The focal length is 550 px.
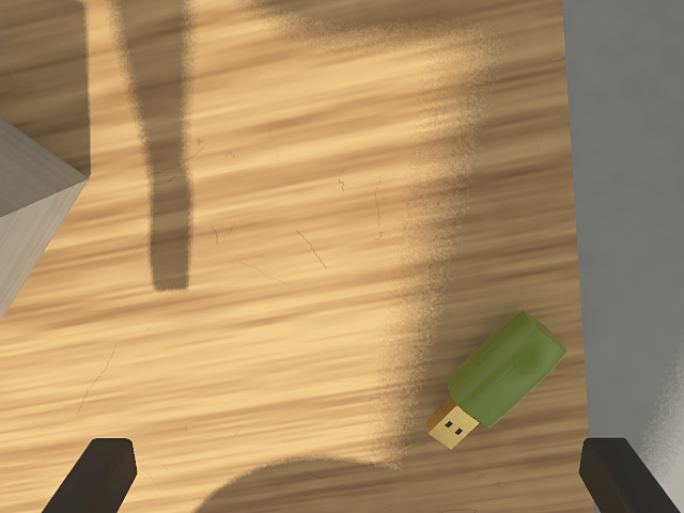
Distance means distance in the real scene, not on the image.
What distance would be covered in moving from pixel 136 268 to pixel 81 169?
0.090 feet

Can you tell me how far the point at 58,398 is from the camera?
0.153 metres

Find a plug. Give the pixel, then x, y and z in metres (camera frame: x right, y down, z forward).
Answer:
(496, 377), at (0.037, 0.029, 0.133)

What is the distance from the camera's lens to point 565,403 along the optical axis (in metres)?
0.150

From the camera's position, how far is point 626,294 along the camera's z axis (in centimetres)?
14.0

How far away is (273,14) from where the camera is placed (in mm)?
119

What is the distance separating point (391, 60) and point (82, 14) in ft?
0.225

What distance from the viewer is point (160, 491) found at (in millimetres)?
163

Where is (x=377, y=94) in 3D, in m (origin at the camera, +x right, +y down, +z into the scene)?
(0.008, -0.037, 0.124)

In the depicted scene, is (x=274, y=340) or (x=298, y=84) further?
(x=274, y=340)

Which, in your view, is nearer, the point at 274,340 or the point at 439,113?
the point at 439,113

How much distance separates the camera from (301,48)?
0.121 m

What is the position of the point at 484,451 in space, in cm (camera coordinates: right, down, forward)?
(4.1, 5.5, 15.6)

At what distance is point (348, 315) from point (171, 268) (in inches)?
1.85

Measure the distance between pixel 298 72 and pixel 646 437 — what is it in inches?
5.36

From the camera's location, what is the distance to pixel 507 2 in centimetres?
11.8

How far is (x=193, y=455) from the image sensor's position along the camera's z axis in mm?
159
